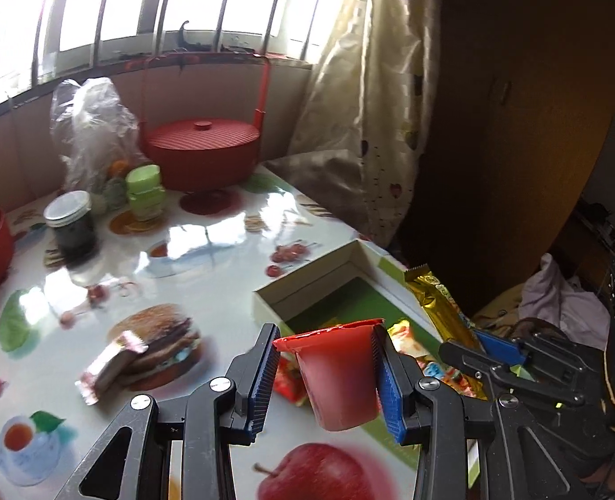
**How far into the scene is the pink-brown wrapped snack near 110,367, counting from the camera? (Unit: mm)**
around 163 mm

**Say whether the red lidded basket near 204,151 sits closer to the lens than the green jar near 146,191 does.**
no

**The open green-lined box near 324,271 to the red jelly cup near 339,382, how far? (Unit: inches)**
around 8.1 in

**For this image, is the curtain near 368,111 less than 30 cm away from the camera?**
no

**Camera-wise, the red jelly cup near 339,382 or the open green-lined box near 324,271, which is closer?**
the red jelly cup

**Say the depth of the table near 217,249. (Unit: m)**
around 0.317 m

